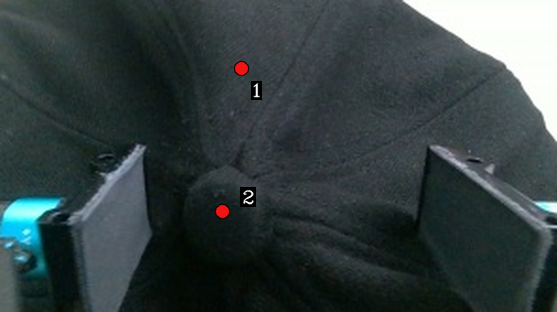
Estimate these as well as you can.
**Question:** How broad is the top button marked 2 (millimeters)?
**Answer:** 16 mm.

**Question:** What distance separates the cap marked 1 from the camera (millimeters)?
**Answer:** 103 mm.

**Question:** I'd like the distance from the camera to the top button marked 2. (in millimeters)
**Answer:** 81 mm.

